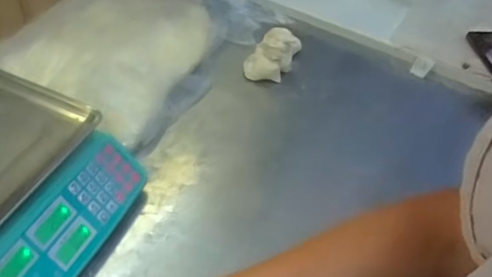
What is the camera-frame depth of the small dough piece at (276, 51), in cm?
85.8
